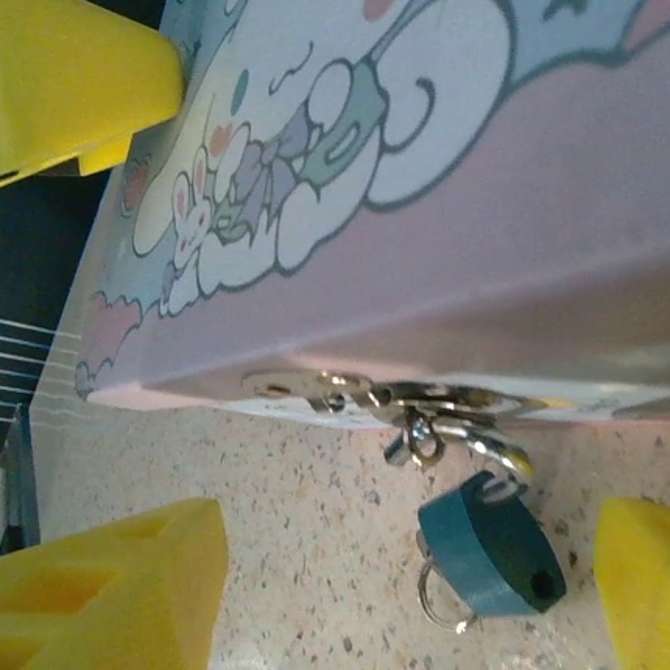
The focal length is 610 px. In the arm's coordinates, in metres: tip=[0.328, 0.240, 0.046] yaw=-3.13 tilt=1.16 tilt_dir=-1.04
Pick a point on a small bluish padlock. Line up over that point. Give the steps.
Small bluish padlock: at (491, 553)
Spot straight below the gripper: (489, 536)
Gap right in the image ≈ 0.000 m
Gap up in the image ≈ -0.003 m
Image right, in the arm's axes = (cos(yaw), sin(yaw)) = (cos(-3.13), sin(-3.13)) = (-1.000, -0.012)
Image up, in the arm's axes = (-sin(yaw), cos(yaw)) = (0.012, -1.000)
Move = gap right × image right + gap up × image up = 0.000 × (-1.000, -0.012) + (-0.003) × (0.012, -1.000) = (0.000, 0.003) m
Goal = tip + move = (0.328, 0.240) + (0.000, 0.003) = (0.328, 0.243) m
Length of the move = √(0.000² + 0.003²) = 0.003 m
Lined up before the move (within 0.02 m)? 0.003 < 0.02, so yes
